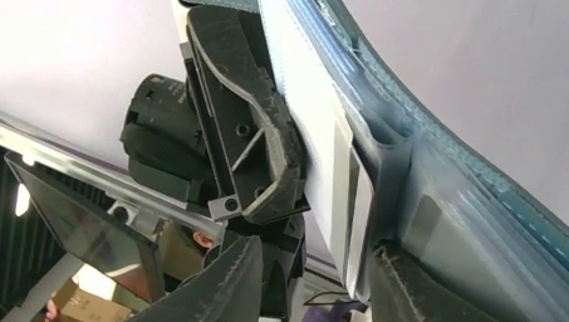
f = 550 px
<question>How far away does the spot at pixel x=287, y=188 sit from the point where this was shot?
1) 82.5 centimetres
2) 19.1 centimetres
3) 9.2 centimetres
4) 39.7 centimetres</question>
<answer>2) 19.1 centimetres</answer>
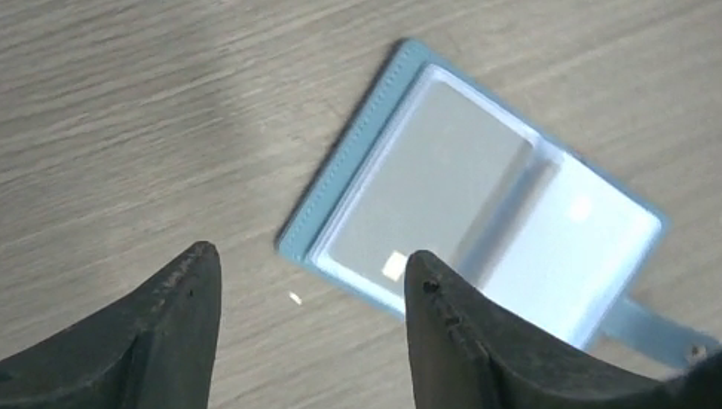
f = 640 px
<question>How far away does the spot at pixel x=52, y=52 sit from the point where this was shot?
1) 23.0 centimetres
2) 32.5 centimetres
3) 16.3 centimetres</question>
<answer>1) 23.0 centimetres</answer>
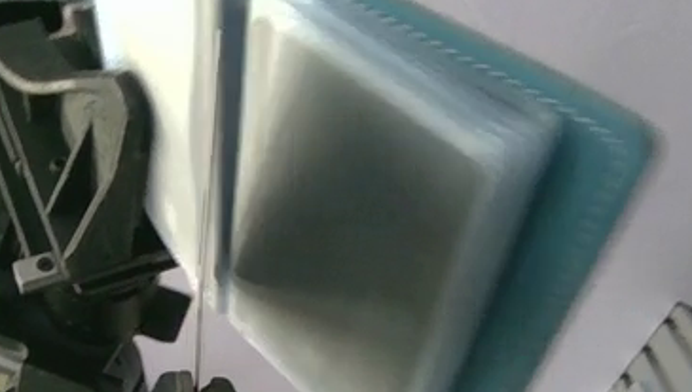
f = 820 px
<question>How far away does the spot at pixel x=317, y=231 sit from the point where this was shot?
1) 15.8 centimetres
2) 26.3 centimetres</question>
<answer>1) 15.8 centimetres</answer>
